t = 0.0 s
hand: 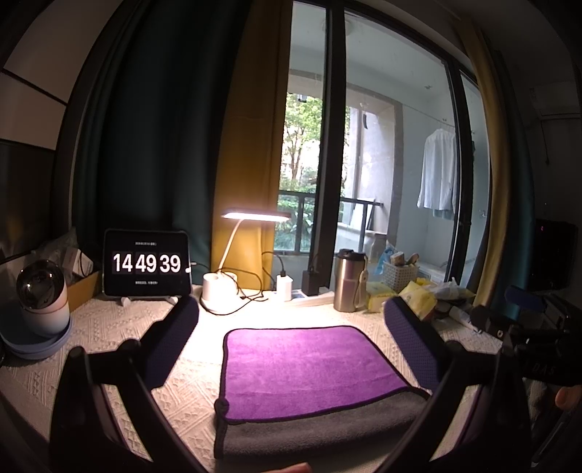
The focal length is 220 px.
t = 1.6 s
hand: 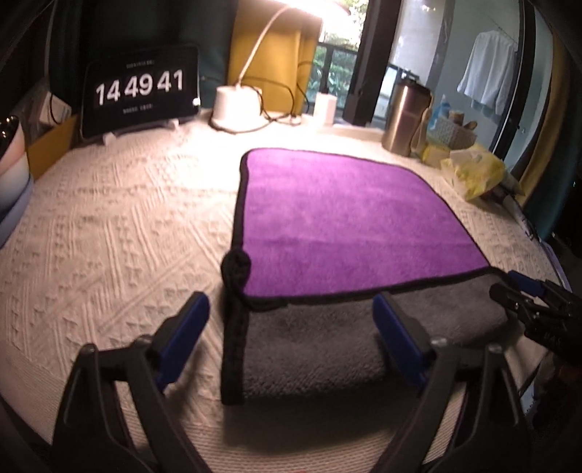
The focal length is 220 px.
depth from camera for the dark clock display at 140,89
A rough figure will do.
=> 282 mm from the camera.
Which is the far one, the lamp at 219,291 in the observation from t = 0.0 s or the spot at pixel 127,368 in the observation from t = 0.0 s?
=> The lamp at 219,291 in the observation from t = 0.0 s sits farther back.
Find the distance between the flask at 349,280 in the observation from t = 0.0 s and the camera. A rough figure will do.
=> It's 547 mm away.
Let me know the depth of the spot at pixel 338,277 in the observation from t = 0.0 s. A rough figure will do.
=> It's 568 mm away.
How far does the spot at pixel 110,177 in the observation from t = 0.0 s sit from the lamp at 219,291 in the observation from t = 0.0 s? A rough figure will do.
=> roughly 462 mm
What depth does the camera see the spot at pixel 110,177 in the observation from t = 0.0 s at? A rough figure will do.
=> Estimated at 474 mm.
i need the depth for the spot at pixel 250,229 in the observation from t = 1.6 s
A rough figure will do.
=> The depth is 179 mm.
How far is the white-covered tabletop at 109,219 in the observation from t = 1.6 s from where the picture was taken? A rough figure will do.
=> The depth is 161 mm.
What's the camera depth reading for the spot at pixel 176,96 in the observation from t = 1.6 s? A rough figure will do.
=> The depth is 325 mm.
